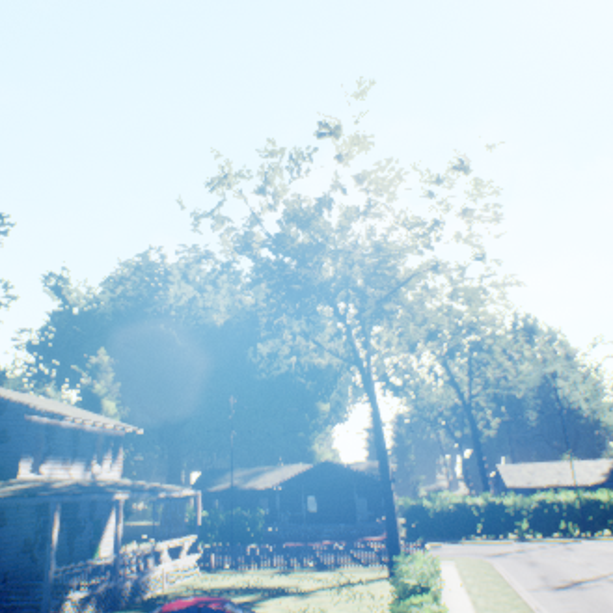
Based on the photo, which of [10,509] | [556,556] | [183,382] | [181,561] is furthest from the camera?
[183,382]

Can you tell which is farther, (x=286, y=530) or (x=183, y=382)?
(x=183, y=382)

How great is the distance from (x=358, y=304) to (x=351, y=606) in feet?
60.8

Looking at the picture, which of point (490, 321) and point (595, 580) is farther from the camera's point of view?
point (490, 321)

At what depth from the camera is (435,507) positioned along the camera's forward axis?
50061 mm

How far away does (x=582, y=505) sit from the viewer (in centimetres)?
4819

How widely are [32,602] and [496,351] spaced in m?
46.6

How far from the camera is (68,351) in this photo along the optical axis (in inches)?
3037

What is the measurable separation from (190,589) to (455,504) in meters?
26.8

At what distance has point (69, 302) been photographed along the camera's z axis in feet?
253

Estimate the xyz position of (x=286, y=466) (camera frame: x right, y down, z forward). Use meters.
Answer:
(-2.52, 17.58, 69.06)

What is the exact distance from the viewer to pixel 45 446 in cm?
2940

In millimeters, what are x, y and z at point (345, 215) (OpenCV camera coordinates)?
(2075, -5173, 32652)

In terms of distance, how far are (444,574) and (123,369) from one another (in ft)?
180

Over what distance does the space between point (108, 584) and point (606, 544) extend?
32368mm

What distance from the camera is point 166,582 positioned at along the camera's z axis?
3060 cm

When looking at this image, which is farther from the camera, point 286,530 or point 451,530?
point 286,530

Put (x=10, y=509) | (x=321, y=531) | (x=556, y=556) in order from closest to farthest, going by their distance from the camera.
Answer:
(x=10, y=509) → (x=556, y=556) → (x=321, y=531)

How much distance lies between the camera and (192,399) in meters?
76.3

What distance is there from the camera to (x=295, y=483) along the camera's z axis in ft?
194

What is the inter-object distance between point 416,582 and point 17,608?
1754 centimetres

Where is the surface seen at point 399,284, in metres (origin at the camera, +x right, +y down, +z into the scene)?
(5.04, -1.39, 33.09)

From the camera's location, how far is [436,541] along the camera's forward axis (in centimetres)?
4754
